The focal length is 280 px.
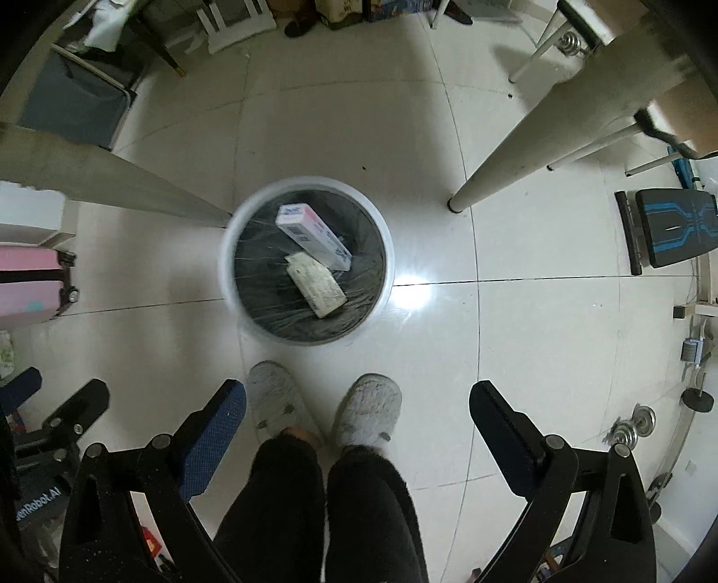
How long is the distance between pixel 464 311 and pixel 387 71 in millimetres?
417

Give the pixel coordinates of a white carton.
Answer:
(314, 233)

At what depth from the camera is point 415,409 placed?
380 millimetres

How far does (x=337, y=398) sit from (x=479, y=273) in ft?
0.89

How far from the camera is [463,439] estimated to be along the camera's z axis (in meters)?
0.38

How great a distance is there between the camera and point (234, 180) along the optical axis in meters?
0.36

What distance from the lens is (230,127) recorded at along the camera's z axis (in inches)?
13.94

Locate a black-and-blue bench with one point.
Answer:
[673, 224]

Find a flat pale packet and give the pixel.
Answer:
(317, 285)

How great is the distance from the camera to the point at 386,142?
358mm

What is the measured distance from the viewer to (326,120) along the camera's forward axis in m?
0.35

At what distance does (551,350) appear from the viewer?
0.37m

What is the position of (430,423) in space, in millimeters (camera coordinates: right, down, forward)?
(110, 182, 381)

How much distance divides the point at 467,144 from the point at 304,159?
0.25 metres

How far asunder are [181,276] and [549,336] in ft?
1.95

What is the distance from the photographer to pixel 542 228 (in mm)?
352

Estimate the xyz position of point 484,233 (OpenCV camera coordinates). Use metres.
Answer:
(0.182, -0.100, 0.359)
